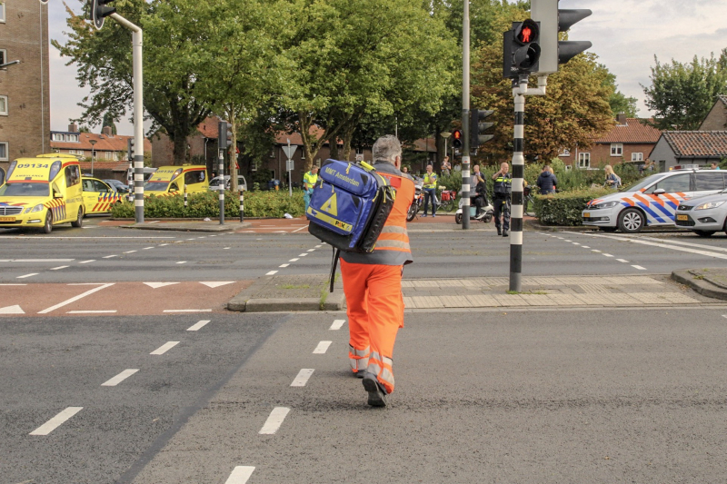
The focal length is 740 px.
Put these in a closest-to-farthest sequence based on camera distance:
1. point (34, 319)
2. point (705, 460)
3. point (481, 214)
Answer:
1. point (705, 460)
2. point (34, 319)
3. point (481, 214)

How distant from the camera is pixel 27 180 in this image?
2195 centimetres

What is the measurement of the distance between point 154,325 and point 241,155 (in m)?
59.7

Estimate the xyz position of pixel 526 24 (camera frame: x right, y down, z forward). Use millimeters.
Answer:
(1936, -2589, 8789)

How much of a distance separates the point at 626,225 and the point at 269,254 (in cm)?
1041

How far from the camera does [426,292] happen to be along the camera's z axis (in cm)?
966

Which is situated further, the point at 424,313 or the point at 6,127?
the point at 6,127

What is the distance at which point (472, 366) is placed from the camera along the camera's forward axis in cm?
591

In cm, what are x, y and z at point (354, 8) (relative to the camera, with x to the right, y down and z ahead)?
(-45, -1211, 3841)

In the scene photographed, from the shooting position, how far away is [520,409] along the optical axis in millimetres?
4746

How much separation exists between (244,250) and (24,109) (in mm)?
36769

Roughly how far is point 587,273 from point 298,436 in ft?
27.0

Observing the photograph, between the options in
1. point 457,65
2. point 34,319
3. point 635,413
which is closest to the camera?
point 635,413

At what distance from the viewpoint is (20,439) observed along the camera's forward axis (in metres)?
4.21

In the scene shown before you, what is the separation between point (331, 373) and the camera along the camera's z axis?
18.7 ft

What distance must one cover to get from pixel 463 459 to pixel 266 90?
26.6m

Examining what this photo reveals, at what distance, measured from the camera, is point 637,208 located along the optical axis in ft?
65.8

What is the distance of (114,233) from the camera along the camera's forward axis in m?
20.9

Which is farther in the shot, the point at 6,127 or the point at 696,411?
the point at 6,127

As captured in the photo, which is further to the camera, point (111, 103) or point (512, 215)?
point (111, 103)

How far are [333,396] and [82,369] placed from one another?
218 cm

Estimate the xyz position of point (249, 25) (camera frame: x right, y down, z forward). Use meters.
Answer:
(-4.32, -8.19, 28.05)

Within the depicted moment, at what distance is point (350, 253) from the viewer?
5043 millimetres
